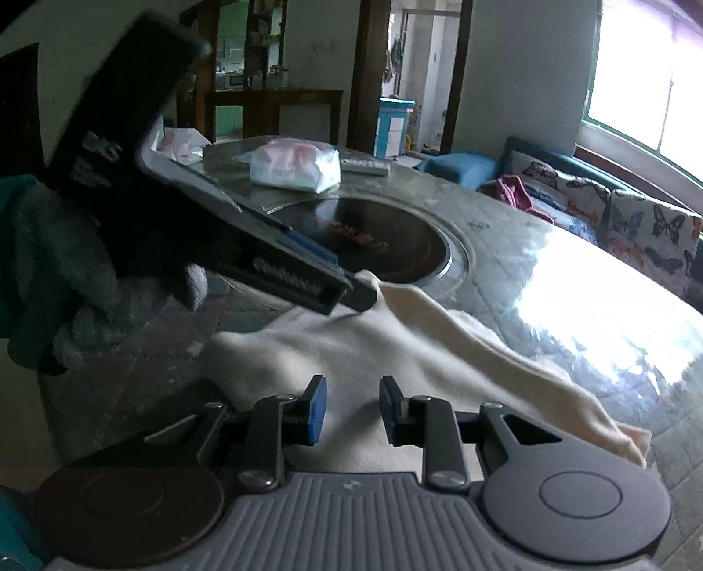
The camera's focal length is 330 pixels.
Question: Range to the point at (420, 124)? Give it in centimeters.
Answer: approximately 378.9 centimeters

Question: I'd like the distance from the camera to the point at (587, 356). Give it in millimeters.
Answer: approximately 243 millimeters

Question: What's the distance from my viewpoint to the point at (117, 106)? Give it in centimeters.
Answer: approximately 7.5 centimeters

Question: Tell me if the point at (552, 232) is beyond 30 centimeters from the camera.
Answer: yep

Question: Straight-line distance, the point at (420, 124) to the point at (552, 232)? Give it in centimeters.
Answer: approximately 406.1 centimeters

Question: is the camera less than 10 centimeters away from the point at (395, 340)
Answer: nope

